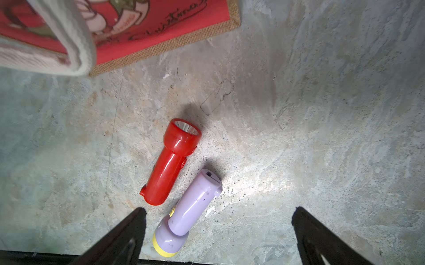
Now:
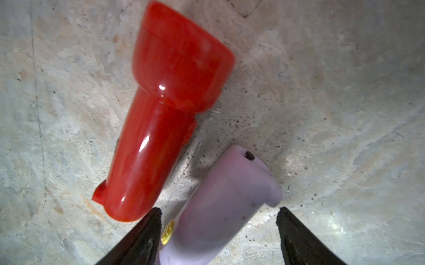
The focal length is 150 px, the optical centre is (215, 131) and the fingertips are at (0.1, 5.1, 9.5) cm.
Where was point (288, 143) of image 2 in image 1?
[230, 168]
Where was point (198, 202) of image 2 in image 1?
[186, 195]
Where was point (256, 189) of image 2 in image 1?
[209, 187]
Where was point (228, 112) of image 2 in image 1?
[202, 153]
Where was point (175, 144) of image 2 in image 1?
[178, 169]
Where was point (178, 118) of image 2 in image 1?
[179, 158]
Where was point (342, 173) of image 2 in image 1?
[255, 183]
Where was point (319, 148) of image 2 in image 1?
[243, 171]
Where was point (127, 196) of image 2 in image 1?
[156, 192]
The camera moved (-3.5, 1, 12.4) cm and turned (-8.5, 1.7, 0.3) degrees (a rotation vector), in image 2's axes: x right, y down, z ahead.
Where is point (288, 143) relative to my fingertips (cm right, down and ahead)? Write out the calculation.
In image 1: (230, 168)
Lens distortion: small
Without the rotation = (230, 168) rotated by (8.5, -1.7, -0.3) degrees = (225, 145)
Parallax in x = 225 − 288 = -63 px
Pixels from centre = 225 − 215 = 10 px
Depth = (focal length × move right − pixels from centre × move ahead) ÷ parallax = (150 × (-3.5) − 10 × 12.4) ÷ (-63) = (-525 − 124) ÷ (-63) = -649 ÷ (-63) = 10.3 cm
Right of the camera = (x − centre x) × depth ÷ focal length = (288 − 215) × 10.3 ÷ 150 = 5.0 cm
Down from the camera = (y − centre y) × depth ÷ focal length = (143 − 131) × 10.3 ÷ 150 = 0.8 cm
From the fingertips = (right, down, depth) − fingertips = (5.0, 0.8, 10.3) − (0.1, 5.1, 9.5) = (4.9, -4.3, 0.8) cm
Would the fingertips close on that exact spot? no
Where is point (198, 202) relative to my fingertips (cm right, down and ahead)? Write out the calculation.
In image 1: (186, 195)
Lens distortion: small, but non-square pixels can throw off triangulation
Estimated depth ≈ 9.3 cm
Right of the camera ≈ -1.1 cm
Down from the camera ≈ 4.2 cm
From the fingertips = (right, down, depth) − fingertips = (-1.1, 4.2, 9.3) − (0.1, 5.1, 9.5) = (-1.2, -0.9, -0.2) cm
Would the fingertips close on that exact spot? yes
